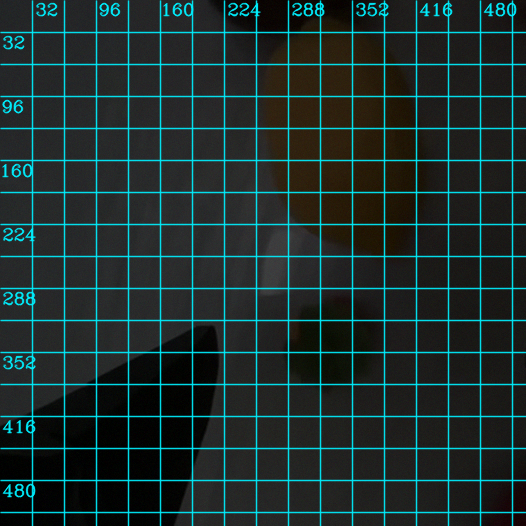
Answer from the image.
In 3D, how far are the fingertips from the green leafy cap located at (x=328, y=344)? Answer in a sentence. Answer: The gap between the jaw tips and the green leafy cap located at (x=328, y=344) is about 6.8 centimeters.
